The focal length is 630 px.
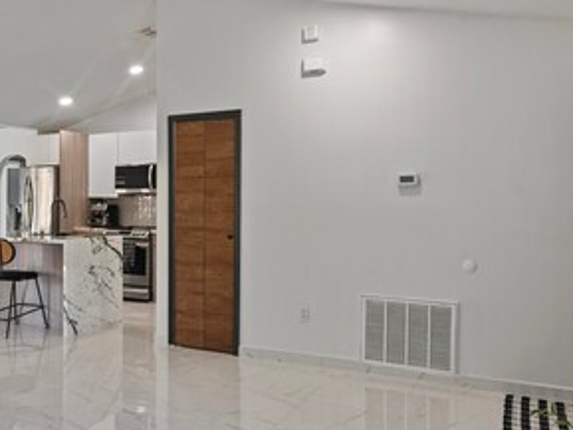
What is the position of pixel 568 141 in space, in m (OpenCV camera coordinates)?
(1.85, -0.50, 4.58)

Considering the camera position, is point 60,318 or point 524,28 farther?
point 60,318

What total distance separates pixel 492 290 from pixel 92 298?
381 centimetres

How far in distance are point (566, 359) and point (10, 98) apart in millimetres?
6951

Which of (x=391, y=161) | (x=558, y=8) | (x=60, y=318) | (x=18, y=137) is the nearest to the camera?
(x=558, y=8)

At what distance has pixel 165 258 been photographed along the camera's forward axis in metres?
5.89

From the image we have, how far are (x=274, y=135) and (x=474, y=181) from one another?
161 centimetres

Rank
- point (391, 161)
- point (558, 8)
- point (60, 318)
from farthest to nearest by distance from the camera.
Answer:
point (60, 318) > point (391, 161) > point (558, 8)

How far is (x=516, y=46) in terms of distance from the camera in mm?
4653

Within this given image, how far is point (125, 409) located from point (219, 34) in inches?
129

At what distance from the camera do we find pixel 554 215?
4.63 meters

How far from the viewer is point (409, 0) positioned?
4.64 m

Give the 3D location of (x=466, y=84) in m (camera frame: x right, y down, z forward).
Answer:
(1.27, -0.95, 4.80)

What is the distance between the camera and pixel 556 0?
4048mm

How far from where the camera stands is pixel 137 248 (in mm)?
8452

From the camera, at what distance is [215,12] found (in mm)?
5564

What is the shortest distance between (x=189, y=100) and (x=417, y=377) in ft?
9.92

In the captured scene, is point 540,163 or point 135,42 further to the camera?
point 135,42

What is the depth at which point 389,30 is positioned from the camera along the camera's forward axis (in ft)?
16.3

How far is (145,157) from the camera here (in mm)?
8985

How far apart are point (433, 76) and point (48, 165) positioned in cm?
633

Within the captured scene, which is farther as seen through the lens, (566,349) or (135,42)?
(135,42)

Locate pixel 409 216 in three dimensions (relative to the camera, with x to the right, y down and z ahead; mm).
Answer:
(898, 9, 4995)
